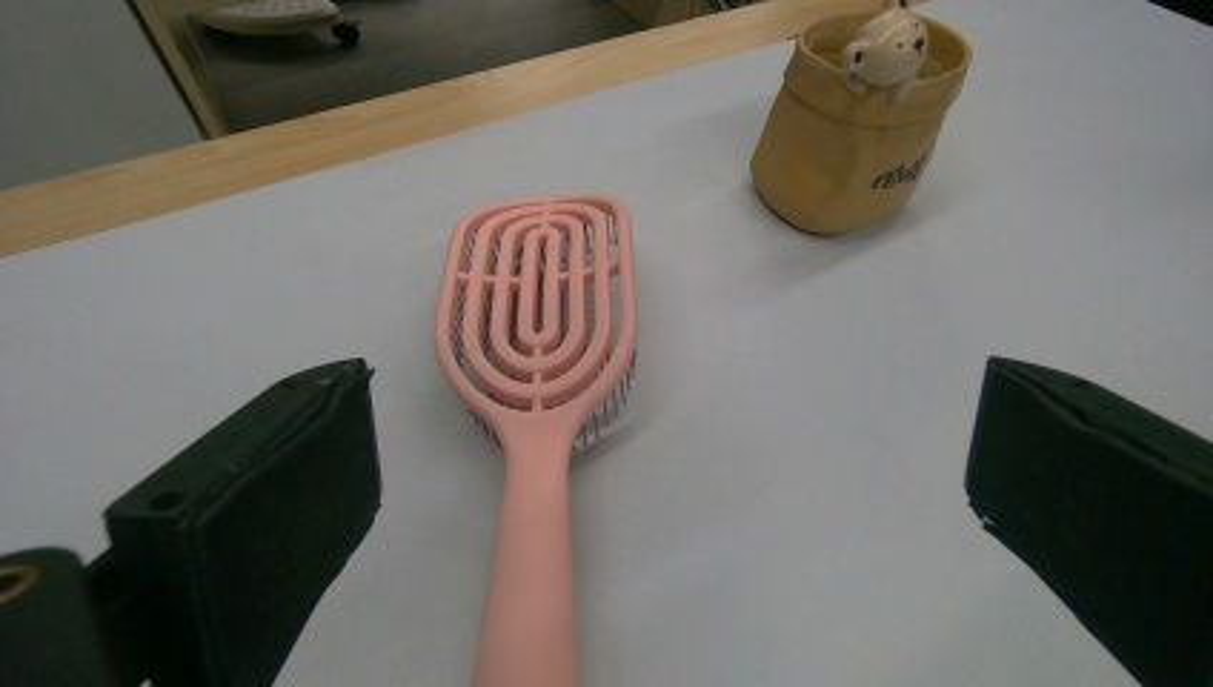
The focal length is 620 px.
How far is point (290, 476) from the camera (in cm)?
7.0
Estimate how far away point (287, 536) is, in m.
0.070
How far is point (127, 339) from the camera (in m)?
0.258
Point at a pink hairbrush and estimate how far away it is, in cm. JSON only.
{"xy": [536, 301], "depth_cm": 23.2}
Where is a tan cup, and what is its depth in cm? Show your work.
Position in the image: (839, 161)
Edges: (781, 89), (932, 151)
Size in pixels = √((932 − 781)² + (151 − 89)²) = 163 px
Actual size ≈ 7.4 cm
Depth = focal length × actual size ÷ size in pixels = 620 × 7.4 ÷ 163 = 28.1 cm
